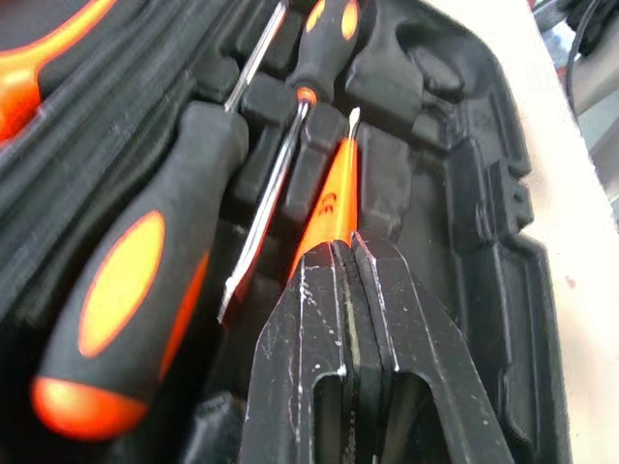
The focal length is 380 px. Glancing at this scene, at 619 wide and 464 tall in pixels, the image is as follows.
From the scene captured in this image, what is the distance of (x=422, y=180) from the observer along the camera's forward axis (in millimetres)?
166

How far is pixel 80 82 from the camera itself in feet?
0.317

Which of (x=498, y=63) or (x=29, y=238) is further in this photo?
(x=498, y=63)

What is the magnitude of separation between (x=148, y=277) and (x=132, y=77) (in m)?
0.061

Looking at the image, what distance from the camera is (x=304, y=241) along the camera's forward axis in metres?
0.115

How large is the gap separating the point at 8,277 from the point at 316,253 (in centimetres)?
6.0

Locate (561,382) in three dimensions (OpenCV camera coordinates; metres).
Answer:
(0.069, 0.042, 0.105)

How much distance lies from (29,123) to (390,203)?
3.93 inches

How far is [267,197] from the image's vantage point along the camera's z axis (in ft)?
0.373

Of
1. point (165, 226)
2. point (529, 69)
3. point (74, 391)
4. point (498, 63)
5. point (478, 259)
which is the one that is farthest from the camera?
point (529, 69)

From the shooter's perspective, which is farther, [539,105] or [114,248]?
[539,105]

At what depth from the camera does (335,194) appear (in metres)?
0.117

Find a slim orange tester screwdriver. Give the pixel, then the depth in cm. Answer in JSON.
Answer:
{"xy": [331, 197], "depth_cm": 11.8}

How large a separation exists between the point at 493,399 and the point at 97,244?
4.42 inches

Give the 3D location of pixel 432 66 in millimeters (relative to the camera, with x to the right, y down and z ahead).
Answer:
(60, -83, 189)

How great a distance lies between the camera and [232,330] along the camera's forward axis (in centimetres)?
9.7

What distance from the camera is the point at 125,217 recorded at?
0.087 meters

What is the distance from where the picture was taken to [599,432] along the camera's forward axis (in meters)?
0.130
